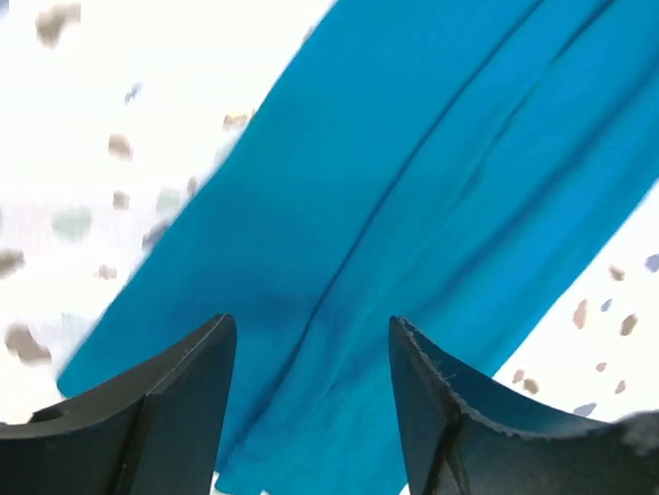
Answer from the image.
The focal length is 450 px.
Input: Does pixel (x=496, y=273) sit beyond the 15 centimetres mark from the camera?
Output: Yep
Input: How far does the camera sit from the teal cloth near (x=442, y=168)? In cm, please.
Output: 21.6 centimetres
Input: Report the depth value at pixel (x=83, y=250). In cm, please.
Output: 18.5 centimetres
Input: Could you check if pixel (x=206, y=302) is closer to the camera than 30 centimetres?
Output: Yep
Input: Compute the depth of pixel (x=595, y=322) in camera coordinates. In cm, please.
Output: 26.3 centimetres
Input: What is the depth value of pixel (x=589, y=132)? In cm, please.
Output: 23.4 centimetres
